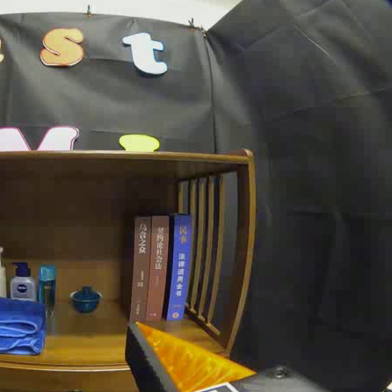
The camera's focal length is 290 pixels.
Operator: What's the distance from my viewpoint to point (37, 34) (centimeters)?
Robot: 100
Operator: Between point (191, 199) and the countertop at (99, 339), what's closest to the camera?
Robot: countertop at (99, 339)
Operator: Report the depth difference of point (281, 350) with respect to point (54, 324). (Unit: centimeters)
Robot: 43
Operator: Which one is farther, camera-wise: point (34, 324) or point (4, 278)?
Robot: point (4, 278)
